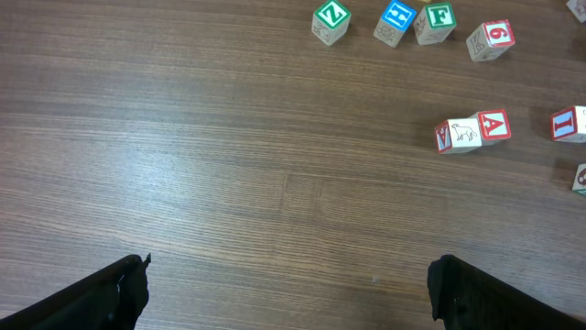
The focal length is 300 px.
> Robot, how far are your fingertips from the red-faced cube at <569, 120>? Round it.
36 cm
> How much farther forward along the approach axis is the pale wooden cube at <459, 140> than the fingertips? Round it.
20 cm
> Is the pale wooden cube at <459, 140> positioned to the left or right of the gripper in this frame?
Right
